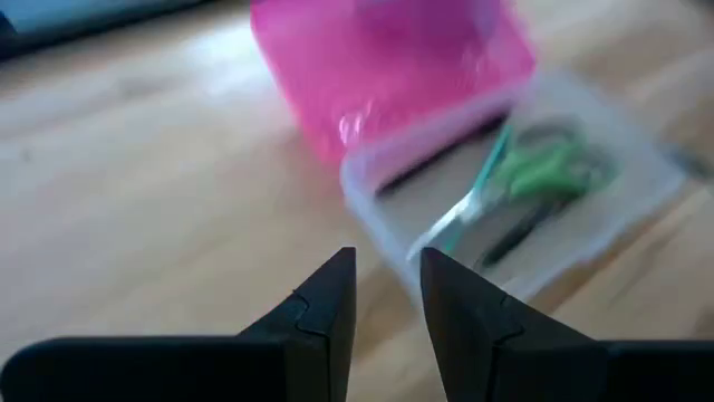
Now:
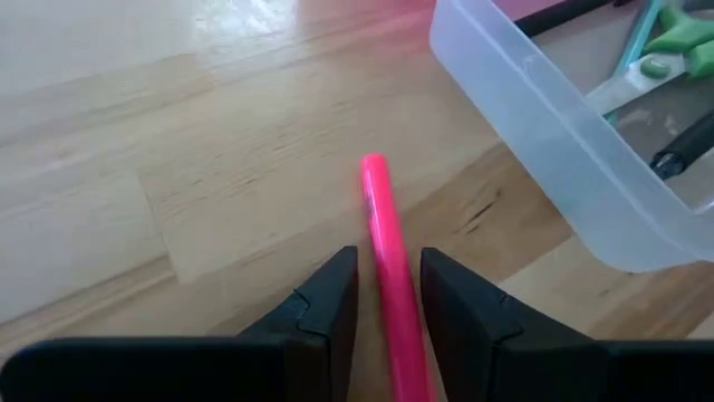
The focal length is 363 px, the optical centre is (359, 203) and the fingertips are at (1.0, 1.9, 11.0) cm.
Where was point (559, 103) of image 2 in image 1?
[404, 243]
